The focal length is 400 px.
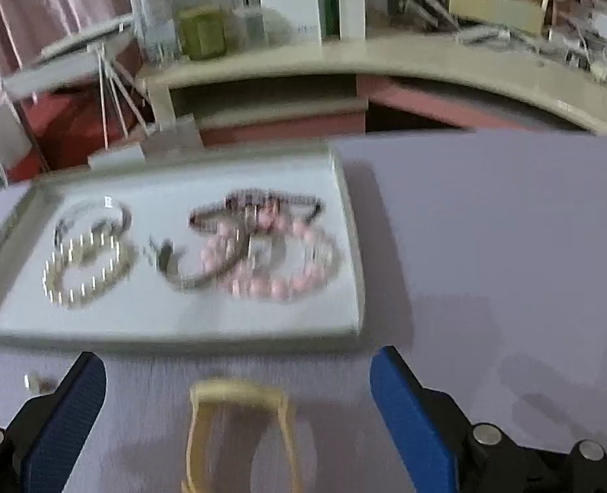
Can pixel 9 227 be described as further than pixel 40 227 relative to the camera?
No

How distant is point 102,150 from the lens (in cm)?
64.7

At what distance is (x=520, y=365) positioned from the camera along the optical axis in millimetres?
201

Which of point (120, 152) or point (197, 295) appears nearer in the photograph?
point (197, 295)

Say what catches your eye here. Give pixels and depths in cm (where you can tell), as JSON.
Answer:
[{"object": "yellow watch", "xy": [240, 461], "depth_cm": 17.5}, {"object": "pearl bracelet", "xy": [86, 274]}, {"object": "silver bangle", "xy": [93, 216]}, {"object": "cluttered desk", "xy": [403, 52], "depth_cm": 63.0}, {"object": "dark bead strand", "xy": [260, 203]}, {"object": "pink bead bracelet", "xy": [282, 271]}]

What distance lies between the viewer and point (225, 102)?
2.292 ft

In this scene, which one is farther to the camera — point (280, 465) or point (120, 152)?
point (120, 152)

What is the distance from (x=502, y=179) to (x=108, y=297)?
334mm

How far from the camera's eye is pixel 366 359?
214 mm

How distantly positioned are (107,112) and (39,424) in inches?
25.57

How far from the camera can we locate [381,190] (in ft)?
1.060

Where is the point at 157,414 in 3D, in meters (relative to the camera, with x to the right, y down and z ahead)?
(-0.075, 0.091, 0.193)

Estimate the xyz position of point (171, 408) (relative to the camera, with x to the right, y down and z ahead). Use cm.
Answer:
(-6.8, 8.8, 19.5)

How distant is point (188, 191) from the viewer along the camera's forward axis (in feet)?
1.104

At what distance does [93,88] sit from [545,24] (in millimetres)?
1016

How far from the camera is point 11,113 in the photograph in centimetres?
53.2

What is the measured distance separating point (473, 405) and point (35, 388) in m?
0.254

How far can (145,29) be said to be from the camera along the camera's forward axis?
1.937 ft
